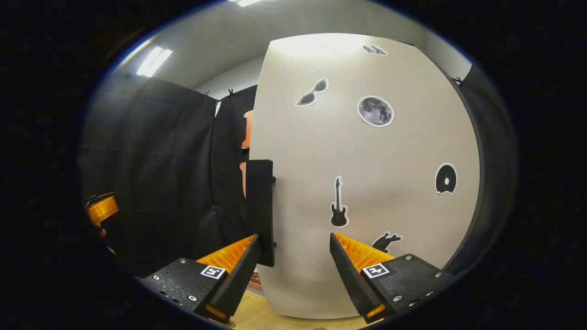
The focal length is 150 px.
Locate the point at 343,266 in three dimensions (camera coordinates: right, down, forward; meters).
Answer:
(0.040, 0.090, 0.090)

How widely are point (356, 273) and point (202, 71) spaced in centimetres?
254.5

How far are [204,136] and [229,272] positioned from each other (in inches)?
34.33

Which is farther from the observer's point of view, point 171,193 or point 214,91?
point 214,91

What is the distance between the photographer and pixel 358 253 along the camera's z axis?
0.10 metres

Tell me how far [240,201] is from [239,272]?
1.996ft

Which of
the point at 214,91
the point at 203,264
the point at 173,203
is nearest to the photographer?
the point at 203,264

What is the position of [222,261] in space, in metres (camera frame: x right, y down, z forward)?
(-0.055, 0.081, 0.081)

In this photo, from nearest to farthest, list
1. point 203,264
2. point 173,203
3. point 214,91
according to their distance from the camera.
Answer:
point 203,264
point 173,203
point 214,91

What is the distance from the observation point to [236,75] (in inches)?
57.94

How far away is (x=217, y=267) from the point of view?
7.1cm

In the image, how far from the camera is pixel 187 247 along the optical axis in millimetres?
623

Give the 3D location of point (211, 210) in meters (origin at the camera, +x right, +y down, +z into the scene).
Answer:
(-0.430, 0.242, 0.642)

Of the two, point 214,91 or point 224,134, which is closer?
point 224,134

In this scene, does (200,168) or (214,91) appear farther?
(214,91)

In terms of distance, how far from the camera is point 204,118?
2.383ft

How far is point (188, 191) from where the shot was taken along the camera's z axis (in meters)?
0.64

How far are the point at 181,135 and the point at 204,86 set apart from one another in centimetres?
152.7

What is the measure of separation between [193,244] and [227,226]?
1.174ft

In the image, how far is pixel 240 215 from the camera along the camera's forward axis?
2.088 ft

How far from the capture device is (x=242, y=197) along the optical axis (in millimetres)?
638

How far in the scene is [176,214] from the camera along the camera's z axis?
2.046 feet

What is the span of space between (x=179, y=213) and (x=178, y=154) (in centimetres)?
39.5
